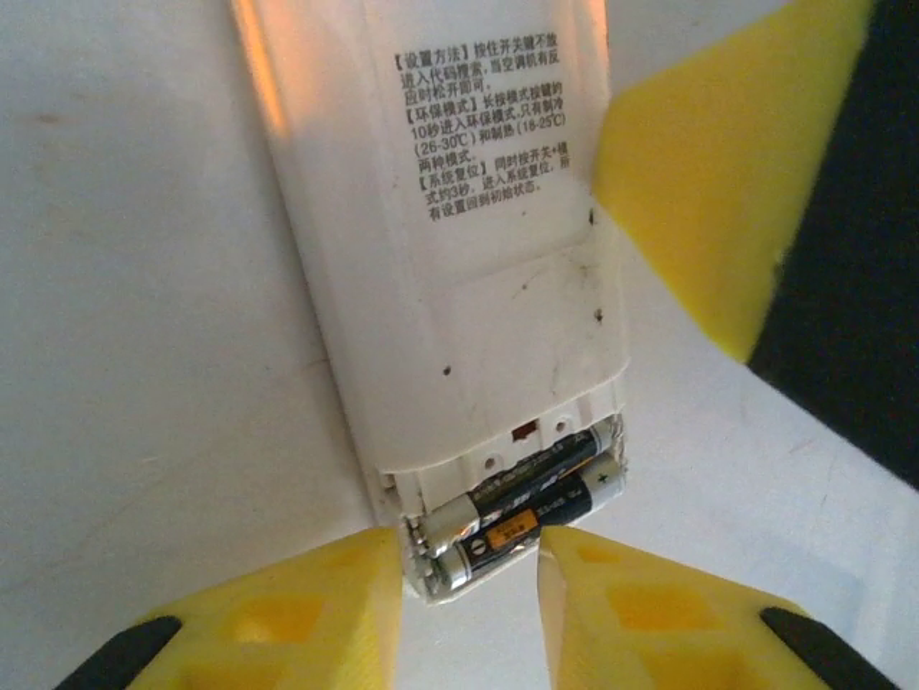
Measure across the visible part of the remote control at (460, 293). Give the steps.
Physical size ≈ 5.1 cm
Edges: (313, 303), (619, 284)
Size in pixels = √((619 − 313)² + (303 − 284)²) = 307 px
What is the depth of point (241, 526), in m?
0.090
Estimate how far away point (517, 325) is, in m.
0.088
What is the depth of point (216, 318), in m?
0.081
